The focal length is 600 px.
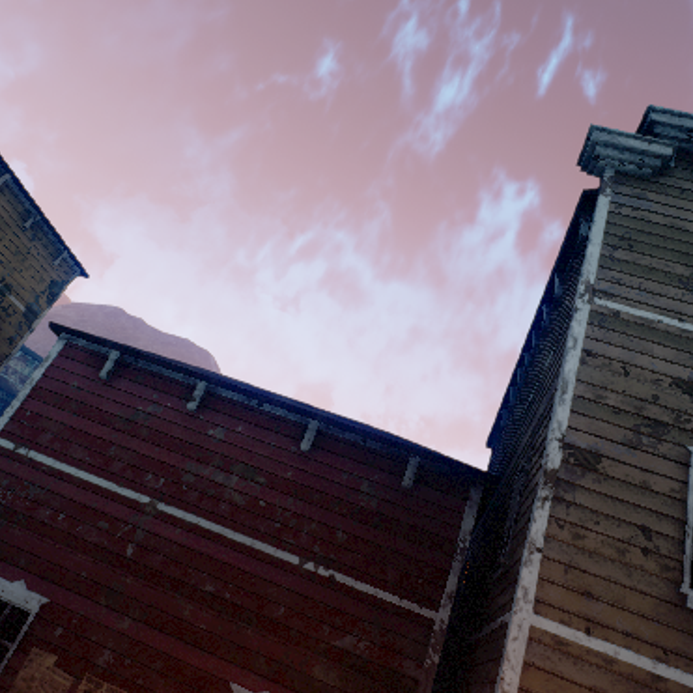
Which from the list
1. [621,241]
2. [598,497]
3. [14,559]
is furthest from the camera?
[14,559]

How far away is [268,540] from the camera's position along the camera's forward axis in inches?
383

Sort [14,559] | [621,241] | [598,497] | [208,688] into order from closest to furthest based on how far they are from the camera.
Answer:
[598,497] → [621,241] → [208,688] → [14,559]

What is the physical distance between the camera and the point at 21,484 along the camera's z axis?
34.2ft

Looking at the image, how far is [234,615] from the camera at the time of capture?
932cm

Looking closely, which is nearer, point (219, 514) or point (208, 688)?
point (208, 688)

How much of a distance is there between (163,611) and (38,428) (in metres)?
3.83

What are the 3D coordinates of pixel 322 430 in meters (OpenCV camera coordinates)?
(-0.36, 1.35, 10.46)

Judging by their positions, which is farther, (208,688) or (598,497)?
(208,688)

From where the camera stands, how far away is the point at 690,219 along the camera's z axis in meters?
8.44

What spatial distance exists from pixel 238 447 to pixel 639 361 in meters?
6.44

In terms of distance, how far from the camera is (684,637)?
6123mm

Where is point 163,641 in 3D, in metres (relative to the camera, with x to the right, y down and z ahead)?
(-2.51, 4.04, 9.24)

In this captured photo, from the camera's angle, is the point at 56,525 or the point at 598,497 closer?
the point at 598,497

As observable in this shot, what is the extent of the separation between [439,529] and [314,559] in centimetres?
194

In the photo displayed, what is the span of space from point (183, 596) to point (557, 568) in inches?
220

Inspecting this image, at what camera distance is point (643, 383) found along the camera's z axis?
732 cm

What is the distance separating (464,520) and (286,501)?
2.80m

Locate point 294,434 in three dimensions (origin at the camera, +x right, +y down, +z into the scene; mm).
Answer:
(-833, 1409, 10463)

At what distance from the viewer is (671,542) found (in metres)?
6.52

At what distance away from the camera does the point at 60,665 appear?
9203mm

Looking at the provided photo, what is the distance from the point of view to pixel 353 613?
361 inches

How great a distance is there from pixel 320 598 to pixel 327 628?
0.39 m
